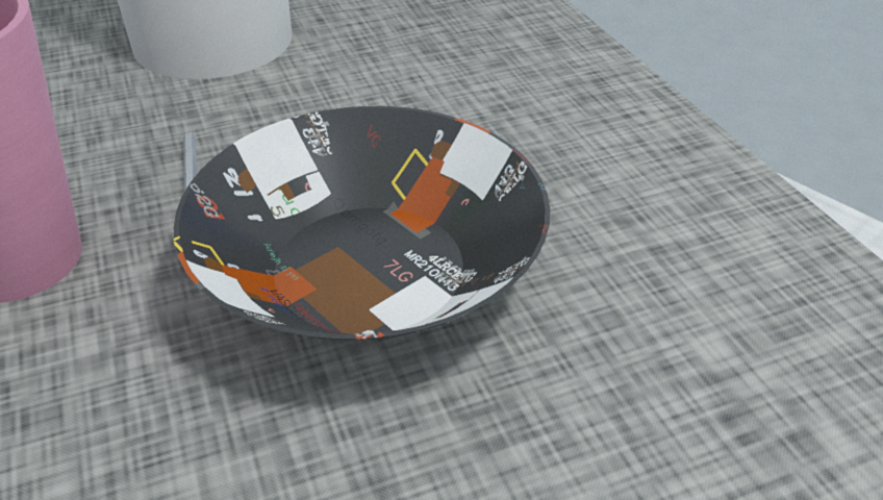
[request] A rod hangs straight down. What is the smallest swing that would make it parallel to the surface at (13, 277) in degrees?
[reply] 6
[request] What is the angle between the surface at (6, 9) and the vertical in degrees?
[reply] 6
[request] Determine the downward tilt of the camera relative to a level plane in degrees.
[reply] 41
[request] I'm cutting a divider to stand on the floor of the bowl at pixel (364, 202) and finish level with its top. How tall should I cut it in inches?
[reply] 1.1
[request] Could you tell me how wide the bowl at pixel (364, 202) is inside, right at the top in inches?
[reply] 4.9
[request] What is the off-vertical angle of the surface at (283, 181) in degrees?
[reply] 44
